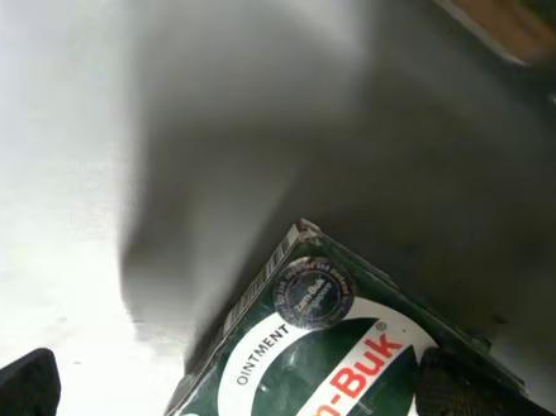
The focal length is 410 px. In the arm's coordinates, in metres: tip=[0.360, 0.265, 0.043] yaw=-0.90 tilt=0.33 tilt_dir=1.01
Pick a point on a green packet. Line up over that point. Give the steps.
Green packet: pixel (331, 367)
Where the gripper would land: (227, 373)
Offset right in the image ≈ 0.024 m
Offset up in the image ≈ 0.004 m
Image right, in the arm's axes = (cos(yaw), sin(yaw)) = (cos(-0.90), sin(-0.90)) = (0.622, -0.783)
Image up, in the arm's axes = (-sin(yaw), cos(yaw)) = (0.783, 0.622)
Move = offset right * image right + offset up * image up = 0.024 * (0.622, -0.783) + 0.004 * (0.783, 0.622) = (0.018, -0.016) m
Target = tip + move = (0.360, 0.265) + (0.018, -0.016) = (0.378, 0.249) m
Distance to move = sqrt(0.018^2 + (-0.016)^2) = 0.024 m
Lined up already (within 0.02 m)? 0.024 >= 0.02, so no
